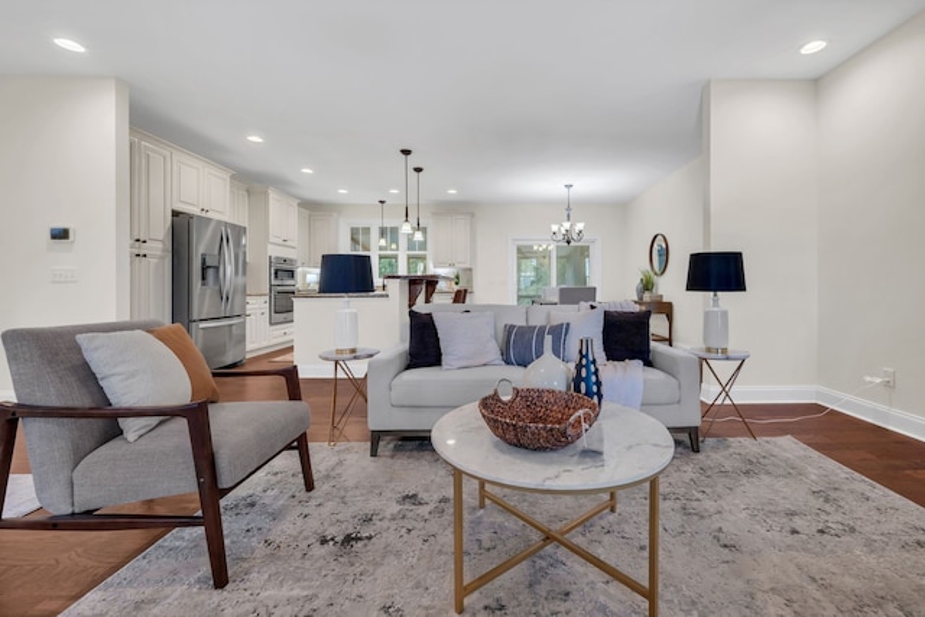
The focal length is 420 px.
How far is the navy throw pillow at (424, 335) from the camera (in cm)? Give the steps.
Opposite edges: (425, 312), (423, 368)
True size ≈ 36.0 cm
Size in pixels = √((425 - 423)² + (368 - 312)²) = 56 px
Distance from the camera = focal length × true size / size in pixels = 420 × 36.0 / 56 = 270.0 cm
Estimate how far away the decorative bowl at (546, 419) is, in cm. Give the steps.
Opposite edges: (478, 409), (598, 417)
True size ≈ 36.5 cm
Size in pixels = √((598 - 478)² + (417 - 409)²) = 120 px
Distance from the camera = focal length × true size / size in pixels = 420 × 36.5 / 120 = 127.8 cm
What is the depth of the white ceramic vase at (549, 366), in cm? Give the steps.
Opposite edges: (546, 334), (546, 389)
True size ≈ 20.6 cm
Size in pixels = 389 - 334 = 55 px
Distance from the camera = focal length × true size / size in pixels = 420 × 20.6 / 55 = 157.3 cm
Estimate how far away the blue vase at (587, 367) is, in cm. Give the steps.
Opposite edges: (588, 336), (588, 397)
True size ≈ 22.0 cm
Size in pixels = 397 - 336 = 61 px
Distance from the camera = focal length × true size / size in pixels = 420 × 22.0 / 61 = 151.5 cm
